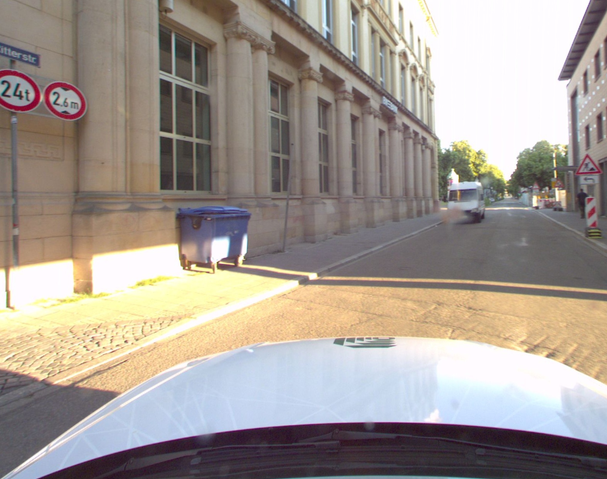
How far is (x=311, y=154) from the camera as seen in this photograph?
42.5 ft

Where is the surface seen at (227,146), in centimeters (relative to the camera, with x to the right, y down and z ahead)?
(-189, -241, 993)

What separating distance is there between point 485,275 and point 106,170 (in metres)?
7.02

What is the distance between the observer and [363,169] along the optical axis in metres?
18.2

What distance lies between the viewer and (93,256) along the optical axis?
6616 mm

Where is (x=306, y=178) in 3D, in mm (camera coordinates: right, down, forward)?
(163, -2114, 13047)

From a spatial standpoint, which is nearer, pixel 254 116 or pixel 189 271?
pixel 189 271

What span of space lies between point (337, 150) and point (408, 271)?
29.6 ft

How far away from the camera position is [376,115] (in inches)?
719

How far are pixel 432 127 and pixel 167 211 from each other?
30.3 meters

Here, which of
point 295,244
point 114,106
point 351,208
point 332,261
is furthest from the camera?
point 351,208

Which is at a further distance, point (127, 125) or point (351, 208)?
point (351, 208)

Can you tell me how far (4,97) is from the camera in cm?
573

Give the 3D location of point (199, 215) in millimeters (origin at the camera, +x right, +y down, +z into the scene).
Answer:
(-2076, -526, 8145)

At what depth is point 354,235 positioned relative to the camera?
15.1m

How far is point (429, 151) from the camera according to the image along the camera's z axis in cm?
3026

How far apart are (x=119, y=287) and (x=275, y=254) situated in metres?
4.25

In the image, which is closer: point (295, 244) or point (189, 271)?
point (189, 271)

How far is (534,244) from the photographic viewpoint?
10762mm

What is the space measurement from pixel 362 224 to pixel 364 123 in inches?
196

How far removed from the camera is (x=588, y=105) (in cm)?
2147

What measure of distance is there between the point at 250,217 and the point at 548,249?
8.24 m

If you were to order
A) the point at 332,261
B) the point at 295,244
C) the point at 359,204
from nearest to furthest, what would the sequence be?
the point at 332,261
the point at 295,244
the point at 359,204
